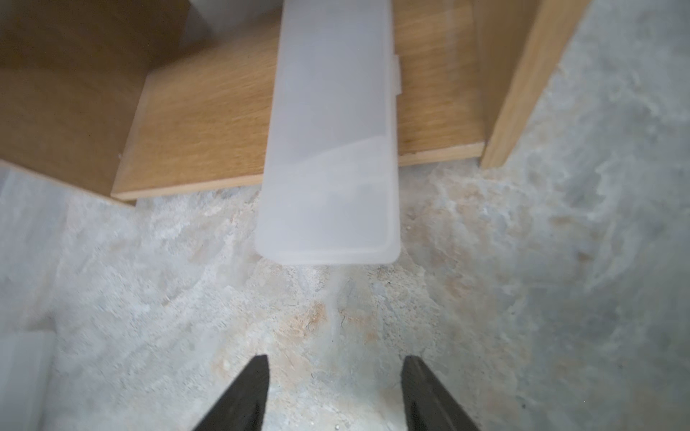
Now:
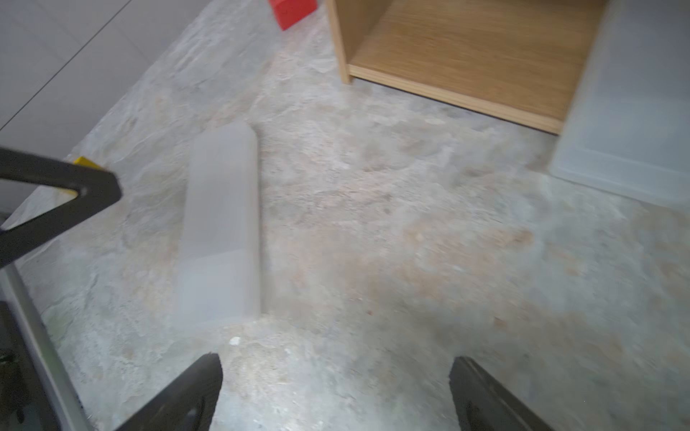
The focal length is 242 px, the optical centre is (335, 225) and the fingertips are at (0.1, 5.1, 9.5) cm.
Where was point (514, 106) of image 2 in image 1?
[253, 173]
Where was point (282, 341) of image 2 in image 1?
out of view
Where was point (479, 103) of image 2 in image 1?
[229, 181]
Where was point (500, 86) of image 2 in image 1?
[237, 155]
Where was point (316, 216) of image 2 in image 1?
[130, 388]
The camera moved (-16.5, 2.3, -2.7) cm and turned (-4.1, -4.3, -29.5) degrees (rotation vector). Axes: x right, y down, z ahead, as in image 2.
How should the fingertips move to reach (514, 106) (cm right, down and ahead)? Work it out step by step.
Match in image 1: (253, 173)
Lens distortion: small
With the camera's turn undone = (253, 173) rotated by (4.1, 4.3, 29.5) degrees = (311, 127)
Disparity in x = 311 - 514 = -203 px
Pixels from centre = 311 - 335 = -24 px
Depth = (focal length × move right - pixels from centre × move ahead) / disparity = (242 × (-16.5) - (-24) × (-2.7)) / (-203) = (-3993 - 64.8) / (-203) = -4057.8 / (-203) = 20.0 cm
Right of the camera ≈ 14.8 cm
Down from the camera ≈ -9.2 cm
Offset = (right, down, depth) - fingertips = (14.8, -9.2, 20.0) - (0.1, 5.1, 9.5) = (14.7, -14.3, 10.5) cm
Would the fingertips close on that exact spot? no
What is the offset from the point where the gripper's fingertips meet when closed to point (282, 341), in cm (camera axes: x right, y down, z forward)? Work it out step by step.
Match in image 1: out of view, so can't triangulate
Estimated depth ≈ 20.2 cm
Right of the camera ≈ -4.4 cm
Down from the camera ≈ 9.1 cm
Offset = (right, down, depth) - fingertips = (-4.4, 9.1, 20.2) - (0.1, 5.1, 9.5) = (-4.5, 4.0, 10.7) cm
Would the fingertips close on that exact spot? no
